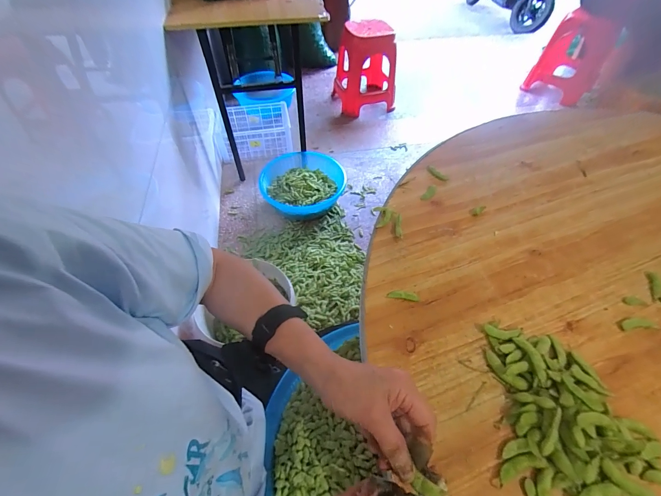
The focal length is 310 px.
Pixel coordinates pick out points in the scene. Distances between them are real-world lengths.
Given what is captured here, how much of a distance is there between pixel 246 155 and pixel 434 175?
150.9 cm

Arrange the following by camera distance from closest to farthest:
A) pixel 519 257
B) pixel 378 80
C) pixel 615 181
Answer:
1. pixel 519 257
2. pixel 615 181
3. pixel 378 80

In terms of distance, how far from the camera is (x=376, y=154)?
1.898m

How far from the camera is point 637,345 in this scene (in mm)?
402

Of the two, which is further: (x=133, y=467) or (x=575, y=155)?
(x=575, y=155)

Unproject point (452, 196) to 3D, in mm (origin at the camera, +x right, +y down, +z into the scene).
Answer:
(225, -96, 573)

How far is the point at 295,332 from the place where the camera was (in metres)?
0.336

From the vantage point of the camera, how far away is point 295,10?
1.320 metres

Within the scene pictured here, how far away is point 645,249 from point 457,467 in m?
0.469

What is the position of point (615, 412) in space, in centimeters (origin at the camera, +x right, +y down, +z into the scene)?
(32.9, 18.9, 35.8)

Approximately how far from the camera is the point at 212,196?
1.680m

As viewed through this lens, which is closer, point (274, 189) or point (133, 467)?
point (133, 467)

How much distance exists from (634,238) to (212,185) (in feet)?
5.374

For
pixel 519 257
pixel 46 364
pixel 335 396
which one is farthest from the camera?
pixel 519 257

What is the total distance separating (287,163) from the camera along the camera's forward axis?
1.650 metres

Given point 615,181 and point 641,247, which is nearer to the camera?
point 641,247

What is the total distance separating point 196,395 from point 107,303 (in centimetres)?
11.2

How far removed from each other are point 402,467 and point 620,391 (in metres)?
0.301

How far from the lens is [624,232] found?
526 mm

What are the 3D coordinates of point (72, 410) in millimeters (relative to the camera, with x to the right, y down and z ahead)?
(-151, 95, 183)

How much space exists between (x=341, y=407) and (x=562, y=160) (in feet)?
2.161

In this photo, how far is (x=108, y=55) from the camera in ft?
3.972

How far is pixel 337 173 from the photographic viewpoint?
1637 millimetres
